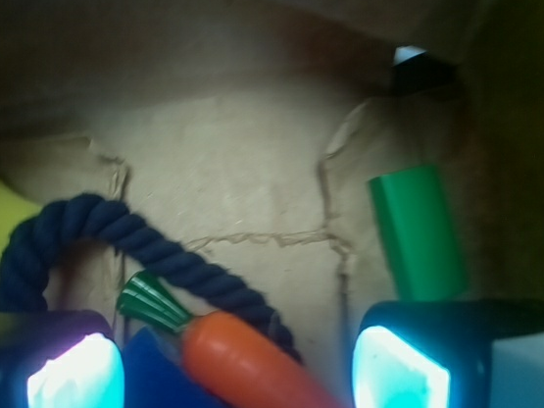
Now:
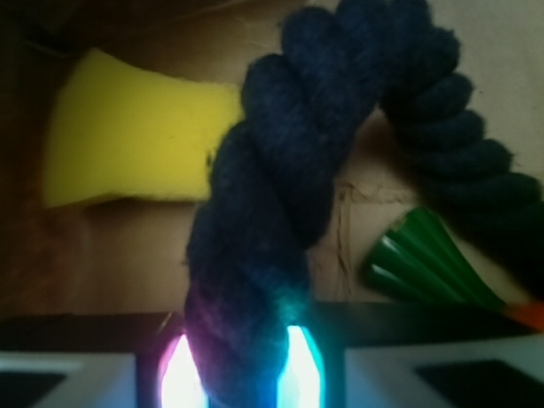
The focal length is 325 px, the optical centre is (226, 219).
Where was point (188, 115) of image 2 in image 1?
[7, 209]
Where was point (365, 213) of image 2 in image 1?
[132, 261]
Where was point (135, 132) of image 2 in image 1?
out of view
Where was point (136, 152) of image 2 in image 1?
out of view
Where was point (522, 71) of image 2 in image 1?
[224, 171]
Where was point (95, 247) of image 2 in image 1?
out of view
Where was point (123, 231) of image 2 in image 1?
out of view
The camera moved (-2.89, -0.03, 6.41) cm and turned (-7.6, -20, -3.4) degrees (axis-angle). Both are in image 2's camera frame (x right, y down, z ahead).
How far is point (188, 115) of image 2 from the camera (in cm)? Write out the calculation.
Match in image 1: (7, 209)
Lens distortion: too large to triangulate
Estimated depth: about 7.7 cm
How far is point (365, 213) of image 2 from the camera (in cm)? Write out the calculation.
Match in image 1: (132, 261)
Lens distortion: small
Corrected for the turn = (132, 261) rotated by (7.6, 20, 3.4) degrees = (247, 214)
Disparity in x = 247 - 365 = -118 px
Pixels from centre = 247 - 226 = 21 px
Depth = (focal length * move right - pixels from centre * move ahead) / disparity = (325 * (-2.89) - 21 * 6.41) / (-118) = (-939.25 - 134.61) / (-118) = -1073.86 / (-118) = 9.1 cm
